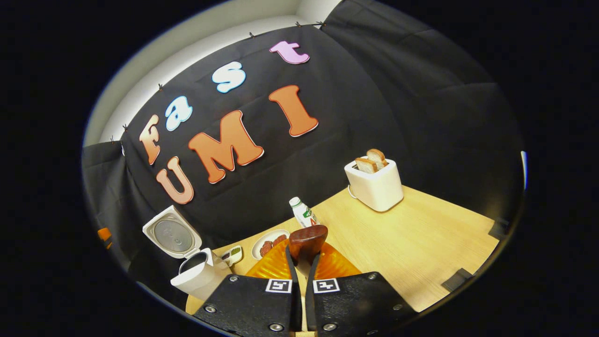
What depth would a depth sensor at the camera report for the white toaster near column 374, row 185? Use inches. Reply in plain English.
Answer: Relative to the camera, the white toaster near column 374, row 185 sits at a depth of 15.8 inches.
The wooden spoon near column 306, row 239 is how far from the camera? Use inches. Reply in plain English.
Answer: The estimated depth of the wooden spoon near column 306, row 239 from the camera is 3.9 inches.
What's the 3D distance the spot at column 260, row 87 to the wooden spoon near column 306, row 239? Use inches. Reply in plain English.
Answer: From the spot at column 260, row 87 to the wooden spoon near column 306, row 239 it is 28.0 inches.
